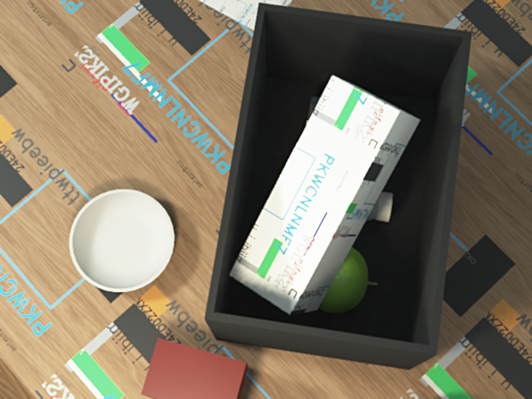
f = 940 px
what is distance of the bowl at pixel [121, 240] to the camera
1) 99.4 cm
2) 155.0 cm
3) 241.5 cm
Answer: 1
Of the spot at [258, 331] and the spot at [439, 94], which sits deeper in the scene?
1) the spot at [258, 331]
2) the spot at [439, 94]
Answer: 2
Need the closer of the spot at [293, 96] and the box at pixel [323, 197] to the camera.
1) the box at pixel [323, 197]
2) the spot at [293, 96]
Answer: 1
